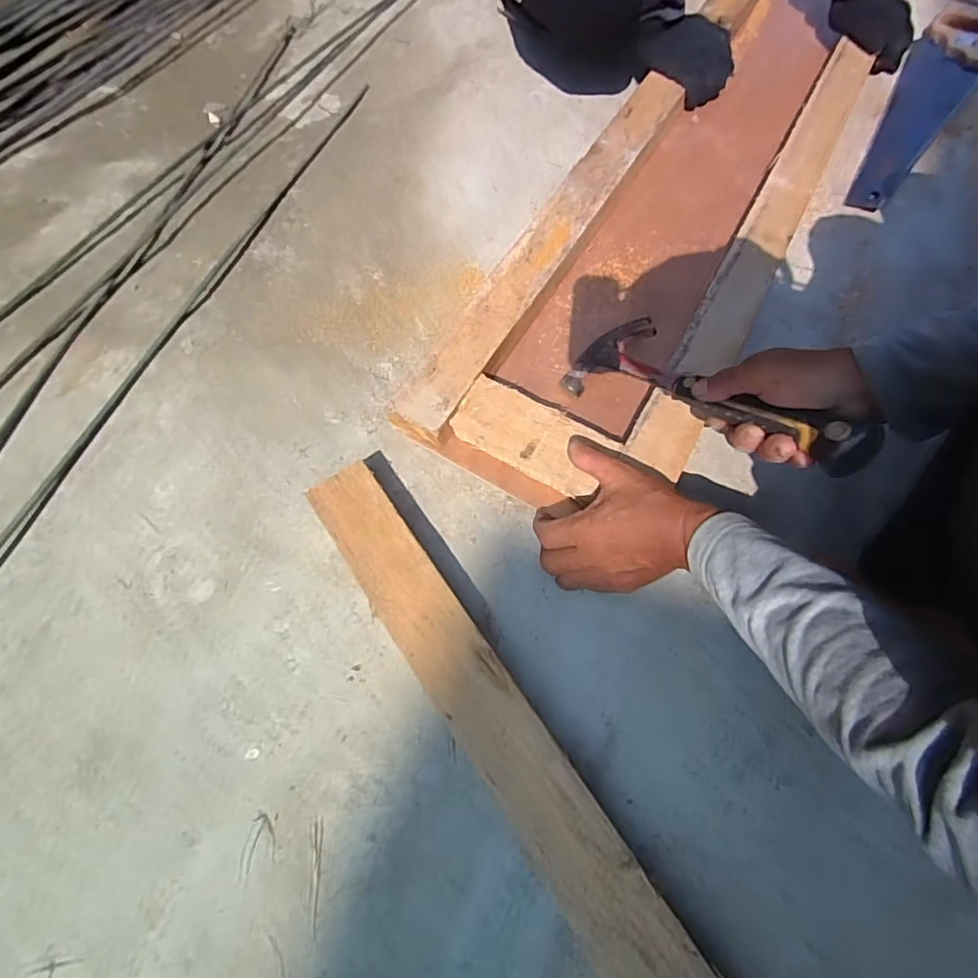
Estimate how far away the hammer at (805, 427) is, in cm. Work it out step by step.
Edge pixels: (586, 349), (883, 443)
True span parallel to the image plane ≈ 25.8 cm
Span in the image = √((883 − 586)² + (443 − 349)²) = 312 px
Focal length ≈ 540 px
Depth = focal length × true span / span in the image = 540 × 25.8 / 312 = 44.7 cm
